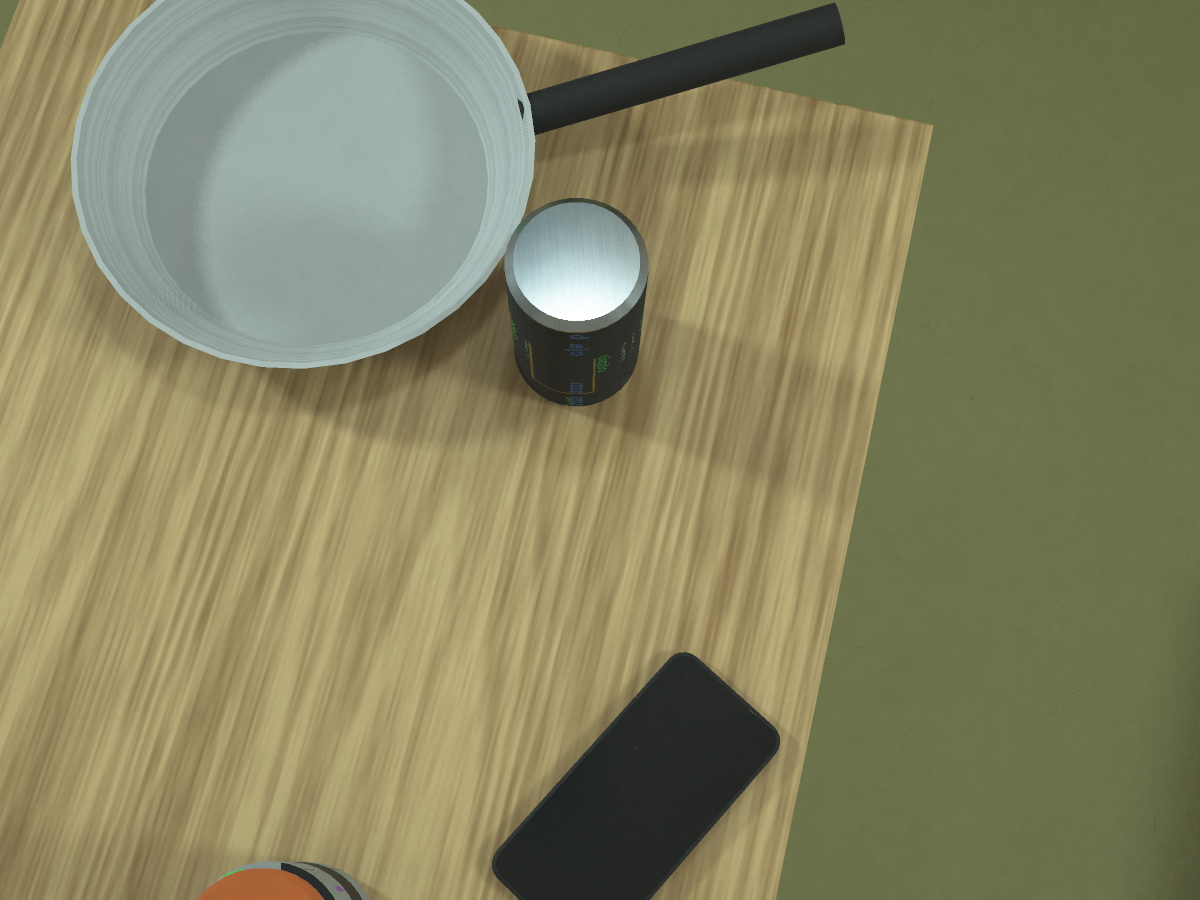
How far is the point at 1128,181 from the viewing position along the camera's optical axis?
1872 mm

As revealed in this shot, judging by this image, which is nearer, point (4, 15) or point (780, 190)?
point (780, 190)

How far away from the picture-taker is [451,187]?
82.1cm

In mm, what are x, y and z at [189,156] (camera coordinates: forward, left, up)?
(824, 225, 161)

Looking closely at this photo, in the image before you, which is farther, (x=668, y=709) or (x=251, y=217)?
(x=251, y=217)

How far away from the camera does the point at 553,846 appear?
2.379ft

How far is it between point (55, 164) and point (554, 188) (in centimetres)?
27.4

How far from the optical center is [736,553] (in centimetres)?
77.3

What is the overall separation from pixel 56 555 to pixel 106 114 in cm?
23.4

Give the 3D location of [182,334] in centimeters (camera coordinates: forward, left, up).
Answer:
(75.5, 20.9, 5.8)

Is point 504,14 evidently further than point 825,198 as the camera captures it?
Yes

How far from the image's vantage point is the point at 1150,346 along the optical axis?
5.952 ft

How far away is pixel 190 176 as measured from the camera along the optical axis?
82.1cm

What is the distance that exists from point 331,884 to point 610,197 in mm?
391

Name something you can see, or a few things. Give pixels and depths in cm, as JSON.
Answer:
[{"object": "can", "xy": [576, 299], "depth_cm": 67.9}]

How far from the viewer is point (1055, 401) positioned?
5.885 feet

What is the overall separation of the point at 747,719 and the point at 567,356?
0.657 feet

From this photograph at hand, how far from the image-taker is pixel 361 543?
77.2 centimetres
